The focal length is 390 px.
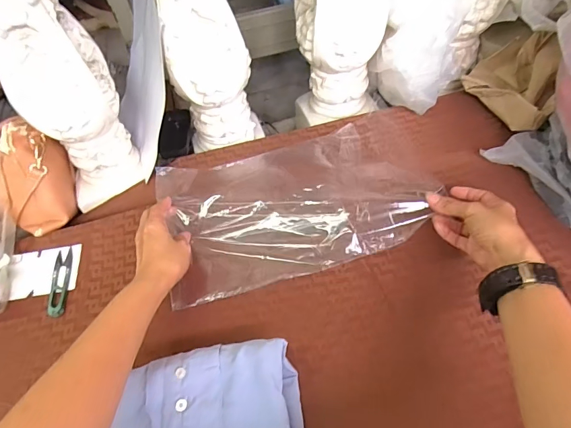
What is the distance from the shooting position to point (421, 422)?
16.02 inches

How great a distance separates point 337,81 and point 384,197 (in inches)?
9.08

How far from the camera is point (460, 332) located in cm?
46.1

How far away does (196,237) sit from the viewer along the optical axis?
0.56 metres

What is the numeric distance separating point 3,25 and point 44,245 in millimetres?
291

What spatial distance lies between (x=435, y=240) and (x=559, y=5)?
36.3 cm

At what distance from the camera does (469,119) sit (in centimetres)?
61.6

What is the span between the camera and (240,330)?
471mm

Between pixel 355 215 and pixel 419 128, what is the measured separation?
0.20 metres

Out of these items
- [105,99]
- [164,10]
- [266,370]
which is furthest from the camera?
[105,99]

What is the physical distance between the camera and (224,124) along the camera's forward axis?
24.68 inches

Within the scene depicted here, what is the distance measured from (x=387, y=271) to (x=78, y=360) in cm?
36.3

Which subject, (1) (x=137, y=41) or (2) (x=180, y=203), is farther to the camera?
(1) (x=137, y=41)

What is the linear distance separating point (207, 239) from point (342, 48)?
0.34 metres

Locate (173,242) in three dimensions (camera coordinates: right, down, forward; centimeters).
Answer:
(-13.6, 3.5, 47.5)

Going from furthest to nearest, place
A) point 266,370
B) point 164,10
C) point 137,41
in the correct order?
point 137,41 → point 164,10 → point 266,370

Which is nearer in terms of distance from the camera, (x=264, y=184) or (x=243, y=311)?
(x=243, y=311)

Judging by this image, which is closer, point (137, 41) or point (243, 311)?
point (243, 311)

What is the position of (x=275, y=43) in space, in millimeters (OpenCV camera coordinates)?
(-24, -428, 979)

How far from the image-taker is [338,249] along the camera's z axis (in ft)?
1.70

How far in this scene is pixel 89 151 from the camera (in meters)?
0.59

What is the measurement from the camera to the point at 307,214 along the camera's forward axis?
1.731 ft

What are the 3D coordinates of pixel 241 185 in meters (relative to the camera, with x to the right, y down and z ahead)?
(-0.065, -0.042, 0.579)
